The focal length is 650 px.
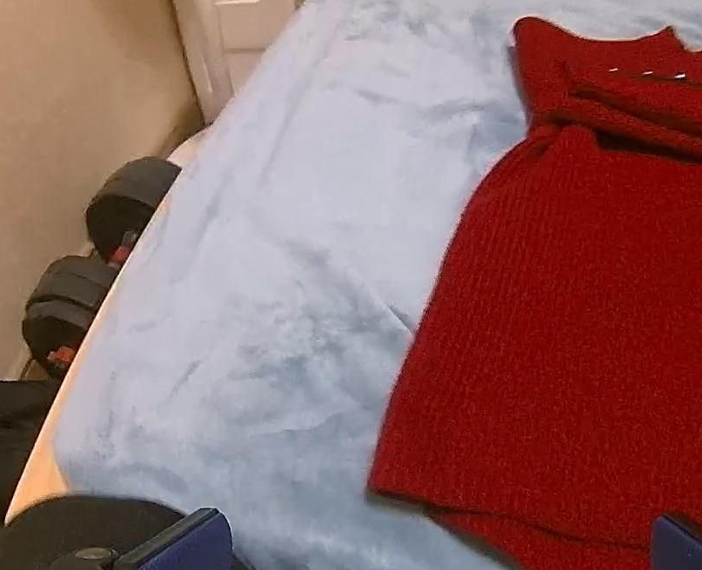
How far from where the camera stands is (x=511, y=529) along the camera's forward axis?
0.296m

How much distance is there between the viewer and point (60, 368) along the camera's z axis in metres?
0.884

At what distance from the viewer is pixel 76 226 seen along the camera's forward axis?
1.023 m

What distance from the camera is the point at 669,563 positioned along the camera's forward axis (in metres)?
0.113

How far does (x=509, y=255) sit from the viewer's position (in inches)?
16.44

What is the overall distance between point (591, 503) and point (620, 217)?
0.753 feet

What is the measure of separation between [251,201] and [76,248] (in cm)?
65.1

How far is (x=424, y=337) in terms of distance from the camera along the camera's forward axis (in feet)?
1.217

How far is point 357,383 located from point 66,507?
0.583ft

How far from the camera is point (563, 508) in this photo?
0.297 metres

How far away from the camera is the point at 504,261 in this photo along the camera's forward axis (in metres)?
0.414

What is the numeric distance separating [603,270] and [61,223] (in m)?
0.868

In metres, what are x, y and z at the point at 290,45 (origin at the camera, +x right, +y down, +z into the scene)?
(-0.074, -0.268, 0.685)

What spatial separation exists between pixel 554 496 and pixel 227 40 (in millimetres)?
1145

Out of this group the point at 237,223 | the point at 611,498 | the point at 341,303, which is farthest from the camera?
the point at 237,223

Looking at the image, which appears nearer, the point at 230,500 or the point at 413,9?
the point at 230,500

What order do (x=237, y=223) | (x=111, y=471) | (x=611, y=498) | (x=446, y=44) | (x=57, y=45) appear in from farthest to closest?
(x=57, y=45), (x=446, y=44), (x=237, y=223), (x=111, y=471), (x=611, y=498)

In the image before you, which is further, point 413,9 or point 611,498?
point 413,9

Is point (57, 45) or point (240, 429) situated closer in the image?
point (240, 429)

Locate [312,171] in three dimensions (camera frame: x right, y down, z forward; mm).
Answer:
(-32, -92, 517)

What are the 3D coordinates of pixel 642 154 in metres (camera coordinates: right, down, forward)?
(0.242, -0.117, 0.499)

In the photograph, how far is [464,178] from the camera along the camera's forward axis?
1.630ft

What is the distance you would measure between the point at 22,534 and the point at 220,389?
0.485ft
